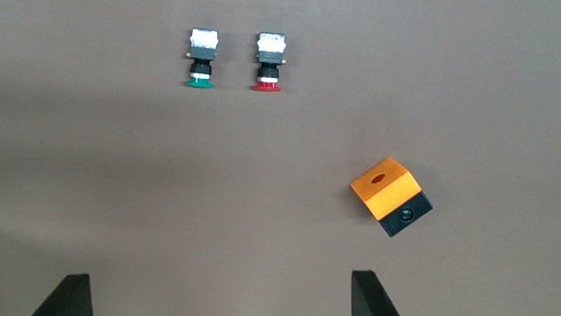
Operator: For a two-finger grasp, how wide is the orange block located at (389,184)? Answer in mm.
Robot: 71 mm
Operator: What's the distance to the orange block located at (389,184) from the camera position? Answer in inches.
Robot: 23.2 in
